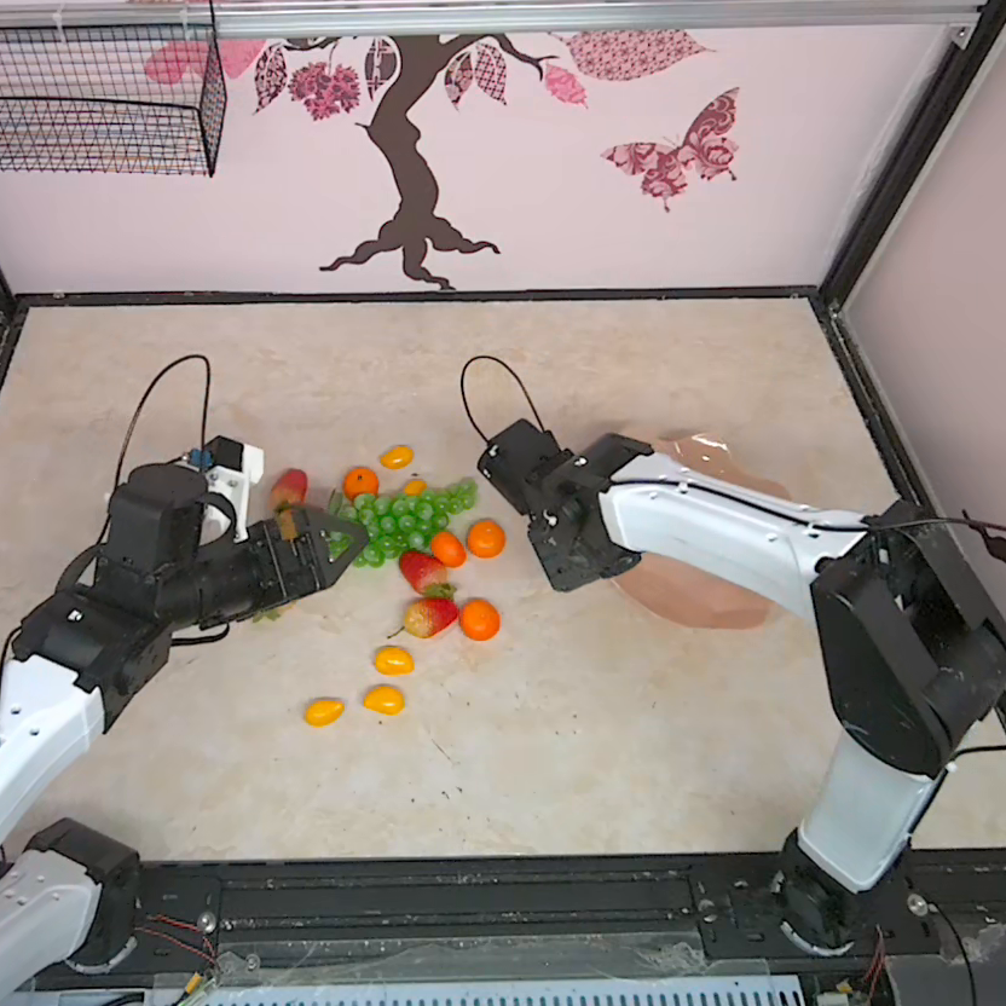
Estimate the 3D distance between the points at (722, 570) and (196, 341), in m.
0.805
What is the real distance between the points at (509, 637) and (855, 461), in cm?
49.7
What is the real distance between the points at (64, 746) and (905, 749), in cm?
48.3
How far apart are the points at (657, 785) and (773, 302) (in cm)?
70.3
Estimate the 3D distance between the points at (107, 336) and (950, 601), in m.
1.010
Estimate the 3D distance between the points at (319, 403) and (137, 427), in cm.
53.2
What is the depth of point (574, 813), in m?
0.822
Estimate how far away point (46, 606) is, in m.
0.595
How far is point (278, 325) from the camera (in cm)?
122.2
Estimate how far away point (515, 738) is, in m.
0.860
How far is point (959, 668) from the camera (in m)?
0.490
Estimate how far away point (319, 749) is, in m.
0.854
